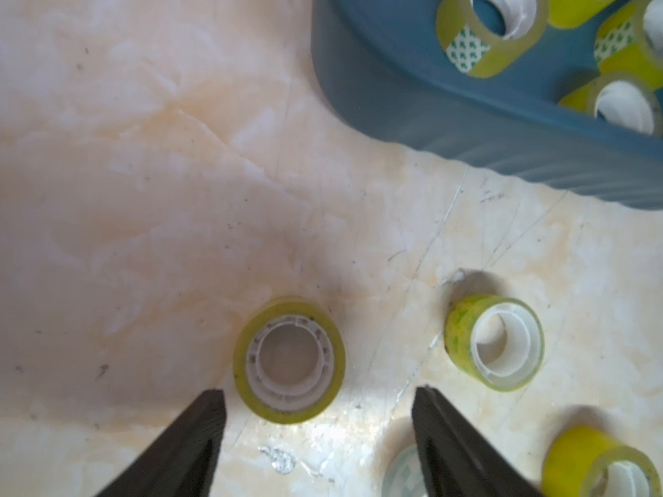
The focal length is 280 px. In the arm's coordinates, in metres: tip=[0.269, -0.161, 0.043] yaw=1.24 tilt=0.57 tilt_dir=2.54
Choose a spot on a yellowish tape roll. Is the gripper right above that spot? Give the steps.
Yellowish tape roll: at (289, 356)
Where the gripper would land: (307, 374)
Gap right in the picture ≈ -0.007 m
Gap up in the picture ≈ 0.005 m
Picture right, in the arm's axes = (cos(yaw), sin(yaw)) = (cos(1.24), sin(1.24)) = (0.325, 0.946)
Picture up, in the arm's axes = (-sin(yaw), cos(yaw)) = (-0.946, 0.325)
Move = gap right · picture right + gap up · picture up = -0.007 · (0.325, 0.946) + 0.005 · (-0.946, 0.325) = (-0.007, -0.005) m
Goal = tip + move = (0.269, -0.161) + (-0.007, -0.005) = (0.262, -0.166) m
Length of the move = √((-0.007)² + (-0.005)²) = 0.009 m
Lined up (within 0.02 m)? 0.009 < 0.02, so yes
